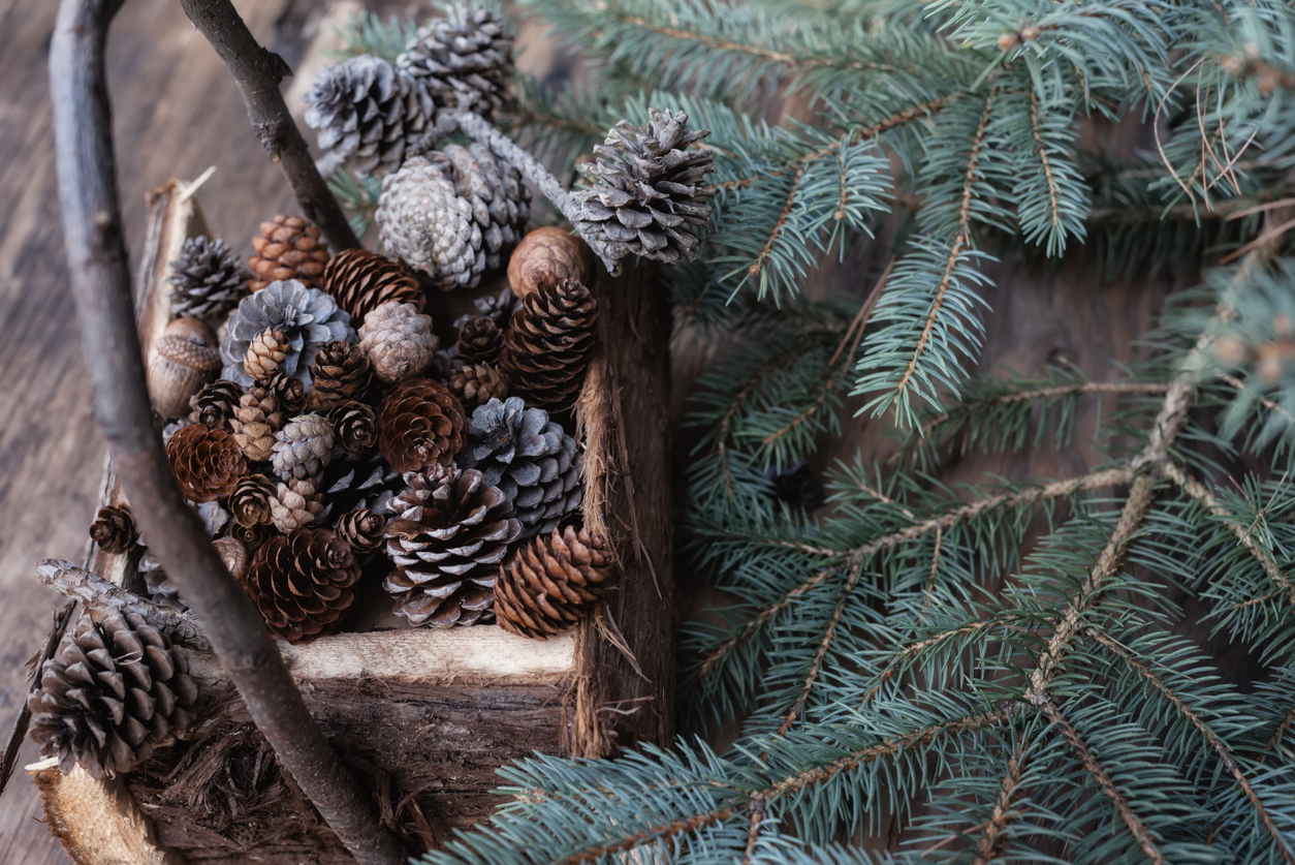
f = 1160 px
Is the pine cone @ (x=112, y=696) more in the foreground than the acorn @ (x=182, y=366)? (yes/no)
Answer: Yes.
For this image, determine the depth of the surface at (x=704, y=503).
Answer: 0.421 m.
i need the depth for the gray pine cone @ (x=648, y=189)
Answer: 0.336 m.
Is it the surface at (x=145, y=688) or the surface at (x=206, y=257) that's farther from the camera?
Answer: The surface at (x=206, y=257).
